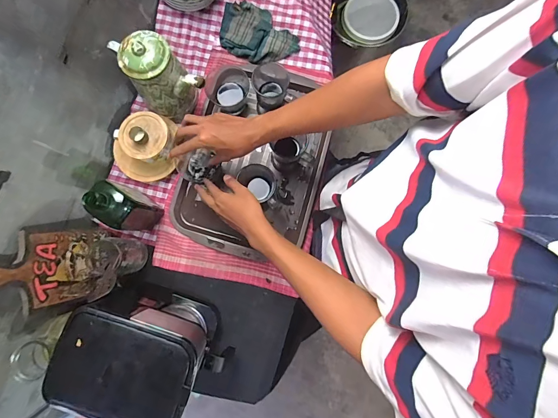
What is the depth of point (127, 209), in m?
0.618
